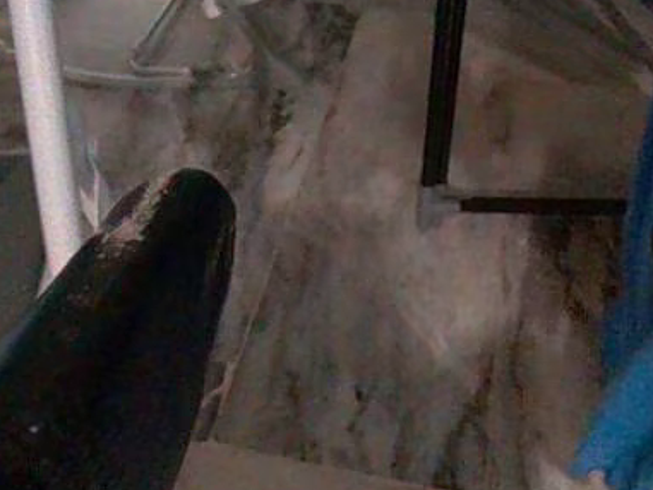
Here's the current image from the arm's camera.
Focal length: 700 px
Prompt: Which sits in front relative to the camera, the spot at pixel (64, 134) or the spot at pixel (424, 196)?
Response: the spot at pixel (64, 134)

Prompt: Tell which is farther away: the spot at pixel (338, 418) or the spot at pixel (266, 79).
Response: the spot at pixel (266, 79)

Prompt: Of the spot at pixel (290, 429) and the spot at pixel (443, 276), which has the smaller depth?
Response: the spot at pixel (290, 429)

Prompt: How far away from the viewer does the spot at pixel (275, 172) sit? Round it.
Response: 39 inches

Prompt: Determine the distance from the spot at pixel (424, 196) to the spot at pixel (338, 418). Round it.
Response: 12 inches

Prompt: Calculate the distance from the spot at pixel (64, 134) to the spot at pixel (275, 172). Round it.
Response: 24 inches

